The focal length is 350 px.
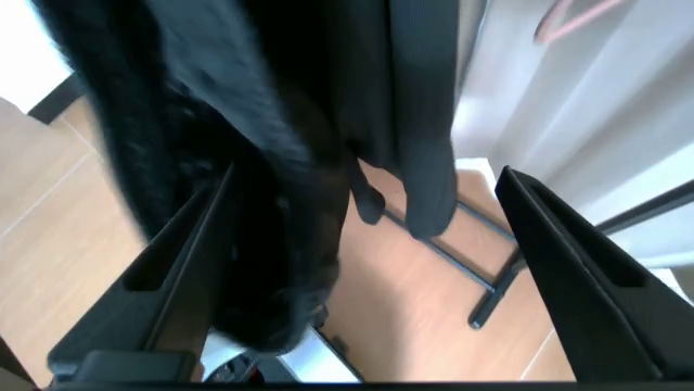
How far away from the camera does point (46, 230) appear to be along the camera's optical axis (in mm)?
1285

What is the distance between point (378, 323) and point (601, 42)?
863 millimetres

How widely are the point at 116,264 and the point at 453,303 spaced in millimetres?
1126

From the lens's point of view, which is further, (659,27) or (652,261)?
(652,261)

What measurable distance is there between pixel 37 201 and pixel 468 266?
1.587 meters

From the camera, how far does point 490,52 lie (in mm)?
686

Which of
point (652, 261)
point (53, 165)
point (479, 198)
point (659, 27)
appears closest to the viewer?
point (659, 27)

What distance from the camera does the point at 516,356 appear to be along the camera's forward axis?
0.981 m

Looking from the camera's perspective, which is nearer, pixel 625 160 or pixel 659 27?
pixel 659 27

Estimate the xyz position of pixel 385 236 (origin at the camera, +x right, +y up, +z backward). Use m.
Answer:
(0.134, -0.134, -1.150)

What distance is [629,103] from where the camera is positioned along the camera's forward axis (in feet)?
2.137

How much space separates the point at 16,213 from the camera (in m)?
1.328

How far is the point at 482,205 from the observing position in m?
1.144

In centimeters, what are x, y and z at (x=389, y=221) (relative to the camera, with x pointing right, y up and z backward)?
(15.1, -8.6, -116.7)

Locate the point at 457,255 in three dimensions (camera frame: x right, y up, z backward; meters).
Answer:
(0.352, -0.189, -1.099)

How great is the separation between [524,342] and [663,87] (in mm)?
725

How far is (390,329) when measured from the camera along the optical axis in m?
1.050

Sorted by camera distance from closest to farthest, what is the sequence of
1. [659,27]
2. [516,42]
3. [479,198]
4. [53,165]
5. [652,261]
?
[659,27], [516,42], [652,261], [479,198], [53,165]

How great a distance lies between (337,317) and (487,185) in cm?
64.6

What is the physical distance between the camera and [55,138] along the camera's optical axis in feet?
4.698

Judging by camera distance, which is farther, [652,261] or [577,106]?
[652,261]

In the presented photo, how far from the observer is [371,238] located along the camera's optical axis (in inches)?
45.41

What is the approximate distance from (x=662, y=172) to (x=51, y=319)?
1.709m
